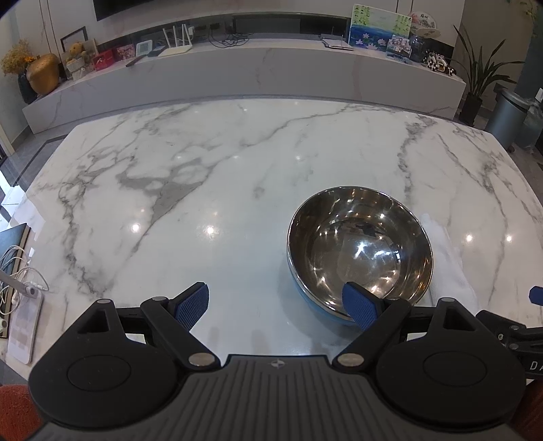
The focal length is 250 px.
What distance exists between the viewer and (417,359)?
0.05m

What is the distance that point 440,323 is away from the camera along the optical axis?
0.223ft

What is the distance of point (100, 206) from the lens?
310 millimetres

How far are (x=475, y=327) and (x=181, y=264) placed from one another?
0.26 metres

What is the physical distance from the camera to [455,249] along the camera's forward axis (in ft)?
0.88

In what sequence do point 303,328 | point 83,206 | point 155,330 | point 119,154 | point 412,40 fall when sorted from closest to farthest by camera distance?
point 155,330, point 303,328, point 83,206, point 119,154, point 412,40

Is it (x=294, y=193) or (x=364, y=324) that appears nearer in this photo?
(x=364, y=324)

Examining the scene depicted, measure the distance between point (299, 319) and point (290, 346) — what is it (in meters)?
0.03

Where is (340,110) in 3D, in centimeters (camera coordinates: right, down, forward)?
(12.9, -23.1, 45.7)

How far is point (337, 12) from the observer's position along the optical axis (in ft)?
3.46

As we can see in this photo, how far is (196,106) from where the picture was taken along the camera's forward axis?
46.9 centimetres

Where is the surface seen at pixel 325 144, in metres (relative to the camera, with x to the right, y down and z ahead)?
(0.078, -0.130, 0.384)

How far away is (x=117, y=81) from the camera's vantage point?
45.14 inches

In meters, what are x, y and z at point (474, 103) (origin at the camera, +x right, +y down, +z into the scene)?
(1.325, -0.820, 1.157)

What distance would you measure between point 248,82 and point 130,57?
905 millimetres

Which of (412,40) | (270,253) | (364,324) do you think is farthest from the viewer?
(412,40)

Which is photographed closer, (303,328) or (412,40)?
(303,328)

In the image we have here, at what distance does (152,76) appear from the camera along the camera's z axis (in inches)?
45.65

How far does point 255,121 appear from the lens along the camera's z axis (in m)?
0.42

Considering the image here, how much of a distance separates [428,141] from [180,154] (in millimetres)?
454

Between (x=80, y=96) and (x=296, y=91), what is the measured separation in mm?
1469

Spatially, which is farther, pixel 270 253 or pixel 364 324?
pixel 270 253

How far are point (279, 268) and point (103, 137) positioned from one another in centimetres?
46.9
